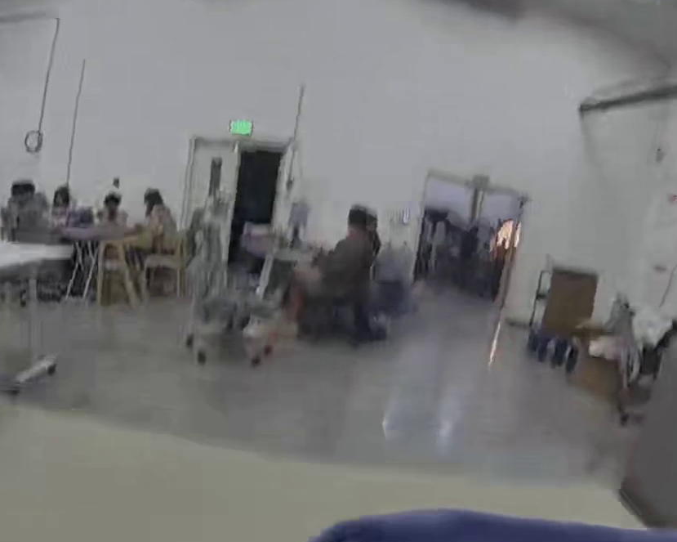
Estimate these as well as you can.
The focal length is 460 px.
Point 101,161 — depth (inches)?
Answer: Approximately 256.8 in
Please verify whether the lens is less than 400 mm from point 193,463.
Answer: No
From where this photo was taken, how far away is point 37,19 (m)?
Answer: Approximately 6.077 m
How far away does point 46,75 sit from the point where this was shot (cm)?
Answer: Approximately 623.8 cm
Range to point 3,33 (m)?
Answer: Approximately 6.019 m
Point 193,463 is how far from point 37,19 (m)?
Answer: Approximately 8.334 m
